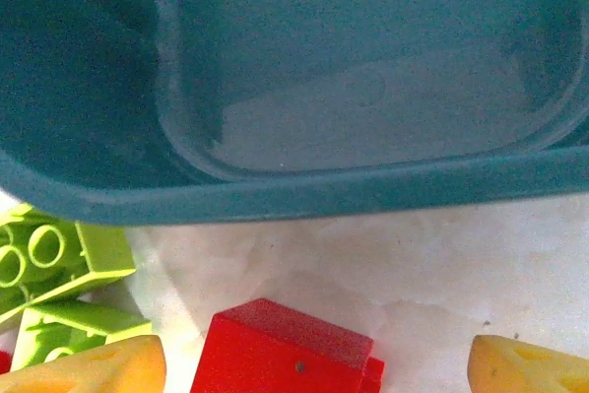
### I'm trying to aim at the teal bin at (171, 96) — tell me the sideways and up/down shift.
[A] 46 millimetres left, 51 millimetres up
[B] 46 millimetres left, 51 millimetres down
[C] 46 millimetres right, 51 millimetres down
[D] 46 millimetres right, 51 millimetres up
A

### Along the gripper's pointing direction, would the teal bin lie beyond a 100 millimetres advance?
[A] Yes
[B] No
B

